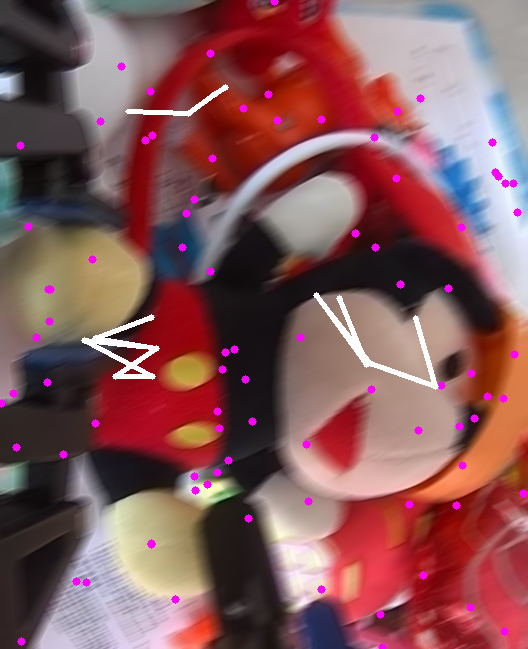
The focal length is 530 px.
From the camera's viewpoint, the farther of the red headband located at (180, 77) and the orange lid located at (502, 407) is the red headband.
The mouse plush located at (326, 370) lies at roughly 0.162 metres from the camera.
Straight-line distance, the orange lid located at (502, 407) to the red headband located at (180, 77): 0.181 metres.
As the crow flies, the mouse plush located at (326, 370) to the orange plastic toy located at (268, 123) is 0.138 metres.
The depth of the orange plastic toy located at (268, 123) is 0.243 metres.
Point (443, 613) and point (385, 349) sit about 0.120 metres from each other.
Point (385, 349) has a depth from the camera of 0.159 metres.
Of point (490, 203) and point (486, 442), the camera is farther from point (490, 203).
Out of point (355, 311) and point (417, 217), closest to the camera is point (355, 311).
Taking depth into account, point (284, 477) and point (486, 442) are 0.079 metres apart.
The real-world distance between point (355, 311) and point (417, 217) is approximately 0.095 metres.
